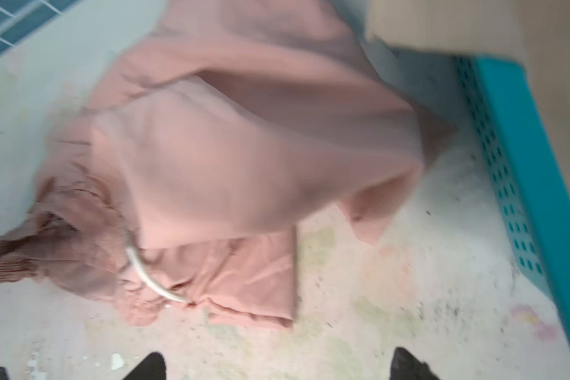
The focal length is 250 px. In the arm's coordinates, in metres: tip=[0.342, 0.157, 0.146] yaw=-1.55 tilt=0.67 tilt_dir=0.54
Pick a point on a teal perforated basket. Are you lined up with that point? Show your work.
Teal perforated basket: at (548, 243)
Going straight down, the gripper lands at: (327, 294)
Gap right in the picture ≈ 0.098 m
Gap up in the picture ≈ 0.041 m
Picture right, in the arm's axes = (cos(yaw), sin(yaw)) = (cos(-1.55), sin(-1.55)) = (0.021, -1.000)
Picture up, in the arm's axes = (-sin(yaw), cos(yaw)) = (1.000, 0.021)
Move = gap right * picture right + gap up * picture up = 0.098 * (0.021, -1.000) + 0.041 * (1.000, 0.021) = (0.043, -0.097) m
Target = tip + move = (0.342, 0.157) + (0.043, -0.097) = (0.385, 0.060) m
Length of the move = sqrt(0.043^2 + (-0.097)^2) = 0.106 m
Lined up (within 0.02 m)? 0.106 >= 0.02, so no
